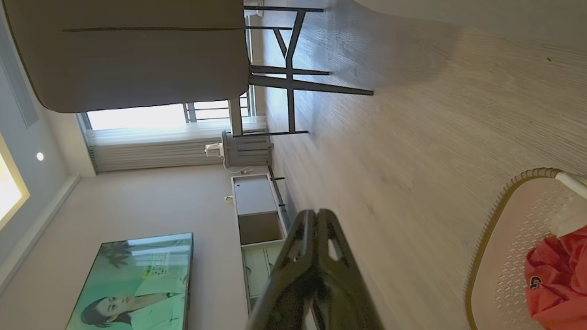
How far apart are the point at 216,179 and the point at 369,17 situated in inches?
115.43

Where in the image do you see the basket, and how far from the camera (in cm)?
(503, 258), 42.5 cm

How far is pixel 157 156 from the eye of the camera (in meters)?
3.848

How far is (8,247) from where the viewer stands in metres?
2.801

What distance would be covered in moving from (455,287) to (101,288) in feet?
8.117

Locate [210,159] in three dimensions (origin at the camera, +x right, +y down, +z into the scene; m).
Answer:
(-0.997, -0.066, 3.970)

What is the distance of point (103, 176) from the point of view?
149.11 inches

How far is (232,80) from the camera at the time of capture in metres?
0.968

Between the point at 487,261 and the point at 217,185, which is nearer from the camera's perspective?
the point at 487,261

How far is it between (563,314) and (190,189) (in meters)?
3.465

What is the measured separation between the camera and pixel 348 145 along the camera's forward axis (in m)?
1.368

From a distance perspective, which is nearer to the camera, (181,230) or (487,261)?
(487,261)

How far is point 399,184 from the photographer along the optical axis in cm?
96.3

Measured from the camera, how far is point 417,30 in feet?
2.603

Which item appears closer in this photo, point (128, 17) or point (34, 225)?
point (128, 17)

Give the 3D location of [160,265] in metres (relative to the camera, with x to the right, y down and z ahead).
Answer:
(-1.019, 0.772, 2.529)

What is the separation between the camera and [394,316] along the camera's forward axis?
3.557 ft

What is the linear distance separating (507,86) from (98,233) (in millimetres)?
3296
